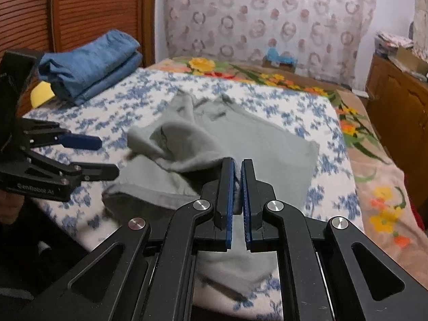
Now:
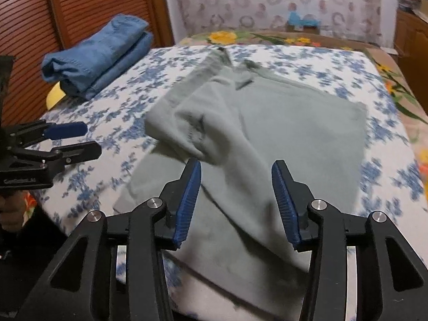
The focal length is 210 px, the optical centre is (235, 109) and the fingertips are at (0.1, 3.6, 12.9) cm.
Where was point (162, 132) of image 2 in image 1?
[146, 147]
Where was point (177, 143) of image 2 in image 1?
[157, 158]
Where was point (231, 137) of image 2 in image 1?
[203, 159]
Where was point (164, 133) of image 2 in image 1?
[147, 147]
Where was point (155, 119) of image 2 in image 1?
[141, 135]
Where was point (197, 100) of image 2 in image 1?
[177, 124]
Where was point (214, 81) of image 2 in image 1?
[193, 110]
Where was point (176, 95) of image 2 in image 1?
[159, 116]
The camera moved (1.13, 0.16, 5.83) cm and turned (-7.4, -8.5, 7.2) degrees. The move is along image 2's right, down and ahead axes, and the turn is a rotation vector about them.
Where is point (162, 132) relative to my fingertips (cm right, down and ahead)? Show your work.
In image 1: (146, 147)
Lens distortion: too large to triangulate
Estimated depth ~ 19.9 cm
Right of the camera ~ -7.3 cm
Down from the camera ~ 2.3 cm
From the fingertips = (right, down, depth) - fingertips = (-7.3, 2.3, 19.9) - (0.1, 3.6, 12.9) = (-7.4, -1.3, 7.0) cm
Between the fingers? no
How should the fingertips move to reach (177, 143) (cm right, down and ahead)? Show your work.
In image 1: (157, 158)
Lens distortion: too large to triangulate
Estimated depth ~ 20.1 cm
Right of the camera ~ -5.8 cm
Down from the camera ~ 3.3 cm
From the fingertips = (right, down, depth) - fingertips = (-5.8, 3.3, 20.1) - (0.1, 3.6, 12.9) = (-5.9, -0.3, 7.2) cm
Between the fingers? no
